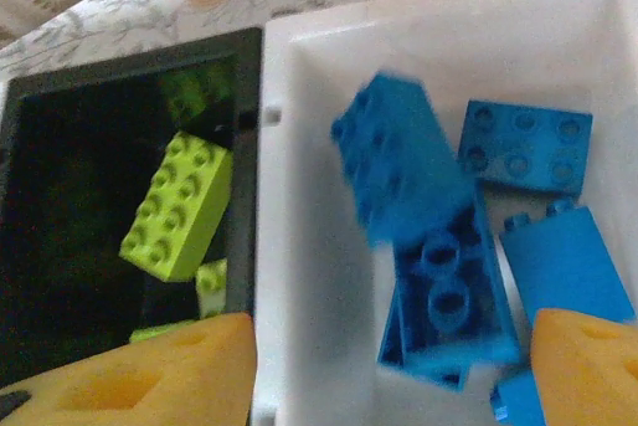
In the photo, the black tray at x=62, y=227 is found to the left of the gripper.
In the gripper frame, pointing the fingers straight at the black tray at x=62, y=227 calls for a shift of 14 centimeters to the left and 4 centimeters down.
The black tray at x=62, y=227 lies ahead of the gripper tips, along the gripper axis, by 10 centimeters.
